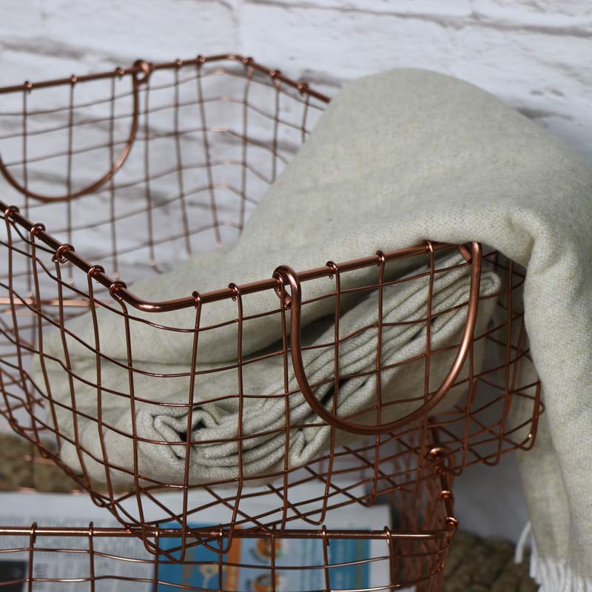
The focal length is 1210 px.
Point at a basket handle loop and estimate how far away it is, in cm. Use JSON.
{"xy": [410, 416], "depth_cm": 76.1}
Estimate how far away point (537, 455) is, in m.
0.88
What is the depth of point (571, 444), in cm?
76.1
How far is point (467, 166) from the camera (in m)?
0.80
